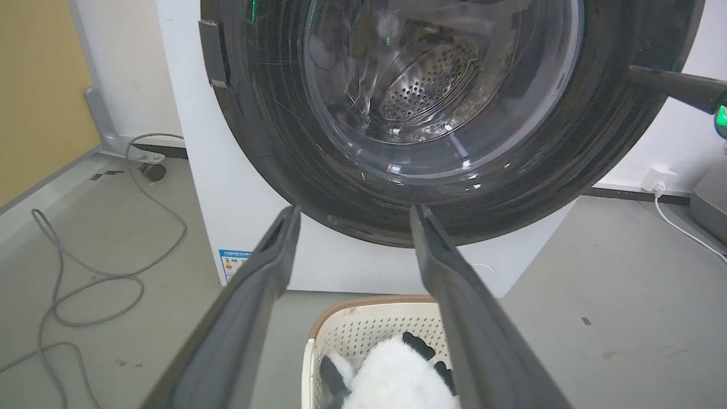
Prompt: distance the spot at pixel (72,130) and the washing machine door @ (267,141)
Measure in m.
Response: 0.798

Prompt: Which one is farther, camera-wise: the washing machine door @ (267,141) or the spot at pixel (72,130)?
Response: spot at pixel (72,130)

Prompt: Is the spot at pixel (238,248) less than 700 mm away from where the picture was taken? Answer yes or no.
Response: Yes.

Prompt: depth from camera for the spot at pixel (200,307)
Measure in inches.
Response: 21.8

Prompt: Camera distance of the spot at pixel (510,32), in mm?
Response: 338

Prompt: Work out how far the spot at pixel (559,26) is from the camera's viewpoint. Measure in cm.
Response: 31.5

